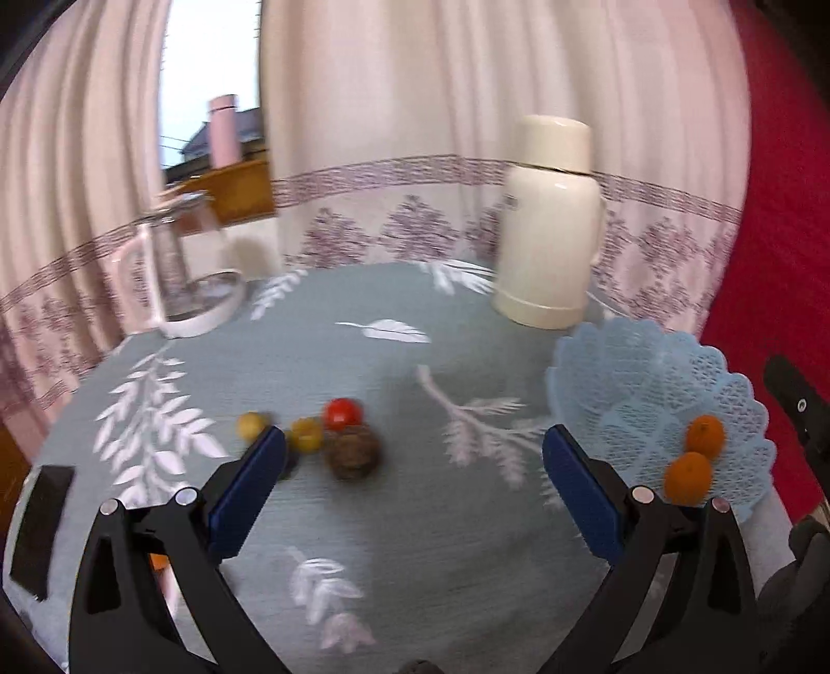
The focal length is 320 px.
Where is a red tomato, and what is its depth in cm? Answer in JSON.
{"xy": [341, 412], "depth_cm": 23.3}
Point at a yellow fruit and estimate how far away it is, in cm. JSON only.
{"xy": [306, 431], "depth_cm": 22.0}
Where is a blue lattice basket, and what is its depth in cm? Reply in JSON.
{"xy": [626, 384], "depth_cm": 24.9}
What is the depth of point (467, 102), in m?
0.434
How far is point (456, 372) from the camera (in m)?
0.292
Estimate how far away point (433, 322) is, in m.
0.368
